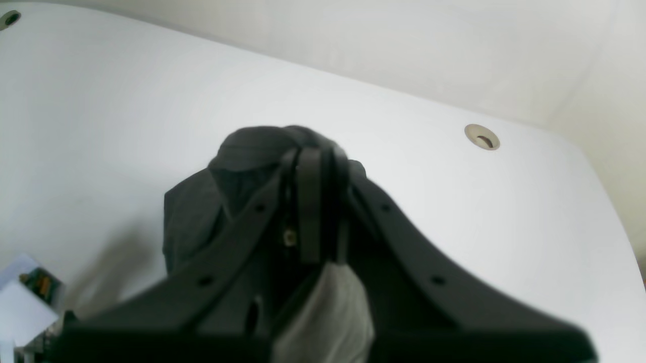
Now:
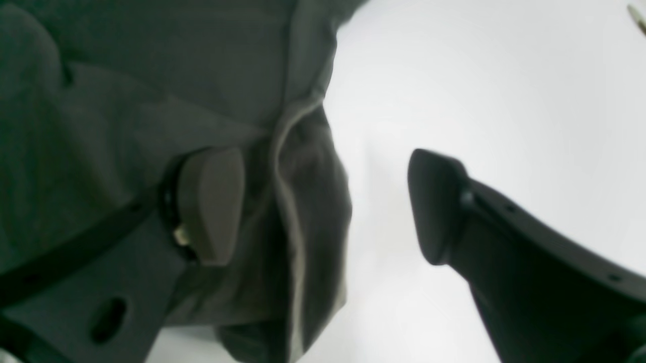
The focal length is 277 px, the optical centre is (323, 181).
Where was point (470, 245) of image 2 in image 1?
on the gripper
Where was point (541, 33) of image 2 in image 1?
[388, 159]
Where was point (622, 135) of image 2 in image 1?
[458, 234]
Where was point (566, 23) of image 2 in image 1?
[408, 148]
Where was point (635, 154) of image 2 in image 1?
[470, 248]
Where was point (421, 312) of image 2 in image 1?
out of view
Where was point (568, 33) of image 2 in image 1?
[410, 155]
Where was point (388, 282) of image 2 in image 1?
out of view
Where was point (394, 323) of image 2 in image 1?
out of view
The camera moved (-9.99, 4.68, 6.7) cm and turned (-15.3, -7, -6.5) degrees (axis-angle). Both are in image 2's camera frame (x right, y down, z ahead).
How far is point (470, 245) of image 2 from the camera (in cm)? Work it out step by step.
Same point in image 1: it moves with the camera, so can't triangulate
Depth: about 7.4 cm
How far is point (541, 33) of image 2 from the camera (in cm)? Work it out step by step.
Same point in image 1: (388, 159)
Lens distortion: small
Corrected for the turn = (388, 159) rotated by (15.3, 7, 6.5) degrees = (437, 89)
Shift in x = 437 - 541 = -104 px
Pixels from centre = 437 - 323 = 114 px
Depth = (focal length * move right - pixels from centre * move ahead) / shift = (277 * (-9.99) - 114 * 6.7) / (-104) = (-2767.23 - 763.8) / (-104) = -3531.03 / (-104) = 34.0 cm
